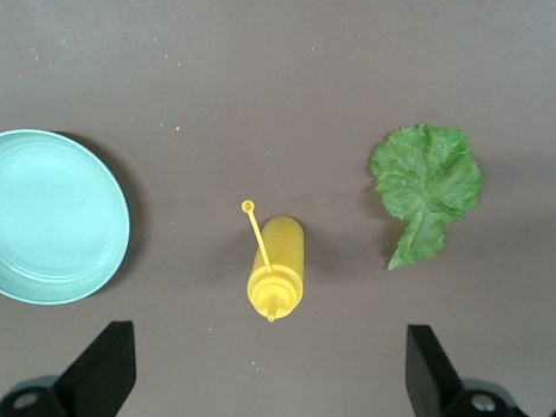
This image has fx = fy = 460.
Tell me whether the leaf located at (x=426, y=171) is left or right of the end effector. right
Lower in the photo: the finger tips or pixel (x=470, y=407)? pixel (x=470, y=407)
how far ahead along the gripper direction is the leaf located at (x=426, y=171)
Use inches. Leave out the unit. 13.4
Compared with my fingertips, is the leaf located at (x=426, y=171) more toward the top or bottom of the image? top
